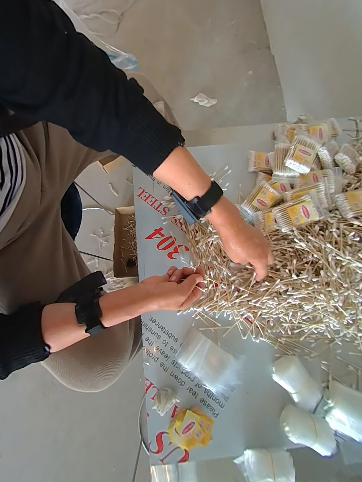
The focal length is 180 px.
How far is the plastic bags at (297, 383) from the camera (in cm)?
36.3
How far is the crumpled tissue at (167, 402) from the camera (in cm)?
36.0
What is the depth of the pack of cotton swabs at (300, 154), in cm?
39.7
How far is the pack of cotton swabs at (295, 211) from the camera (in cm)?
39.1
